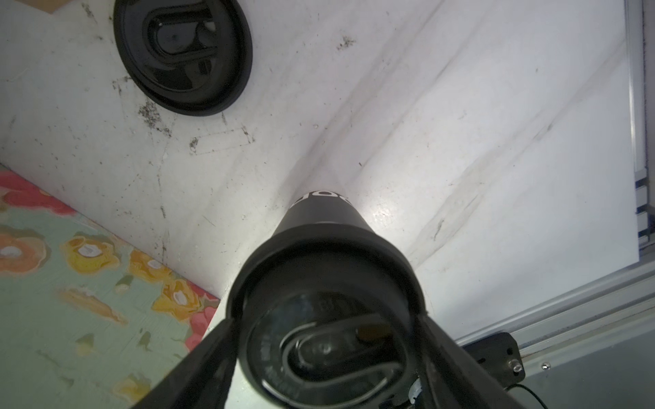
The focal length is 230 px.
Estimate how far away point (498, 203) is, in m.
0.210
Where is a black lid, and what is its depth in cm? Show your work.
Pixel: (183, 41)
Edge pixels: (121, 57), (251, 57)
Span in pixels = 251 − 121 = 130 px
True span ≈ 8.3 cm
Depth = focal length × true span ÷ span in pixels = 230 × 8.3 ÷ 130 = 14.7 cm
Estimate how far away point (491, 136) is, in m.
0.192
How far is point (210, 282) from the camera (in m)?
0.224
